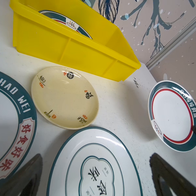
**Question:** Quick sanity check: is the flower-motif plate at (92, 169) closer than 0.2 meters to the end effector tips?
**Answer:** Yes

